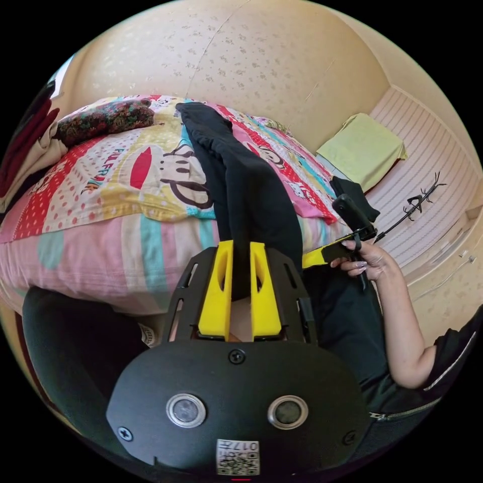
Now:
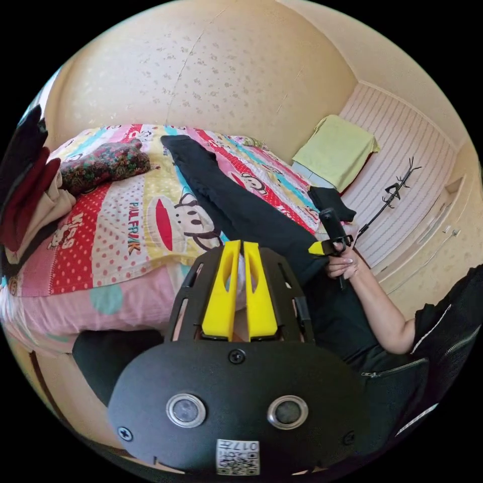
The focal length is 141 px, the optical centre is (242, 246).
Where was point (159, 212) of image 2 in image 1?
[142, 157]
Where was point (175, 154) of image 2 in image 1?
[184, 113]
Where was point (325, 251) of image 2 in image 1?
moved
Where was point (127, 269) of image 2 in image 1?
[75, 213]
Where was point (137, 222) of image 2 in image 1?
[111, 164]
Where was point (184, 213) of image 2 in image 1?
[172, 161]
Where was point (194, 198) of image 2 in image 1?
[191, 150]
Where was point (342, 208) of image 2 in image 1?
[366, 205]
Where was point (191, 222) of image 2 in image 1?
[177, 169]
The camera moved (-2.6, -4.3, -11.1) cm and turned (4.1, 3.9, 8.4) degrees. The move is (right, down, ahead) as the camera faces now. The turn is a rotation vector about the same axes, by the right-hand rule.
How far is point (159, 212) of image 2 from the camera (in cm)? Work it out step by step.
Same point in image 1: (142, 157)
Lens distortion: too large to triangulate
Estimated depth ≈ 31.1 cm
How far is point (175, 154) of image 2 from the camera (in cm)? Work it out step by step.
Same point in image 1: (184, 113)
Lens distortion: too large to triangulate
Estimated depth ≈ 50.3 cm
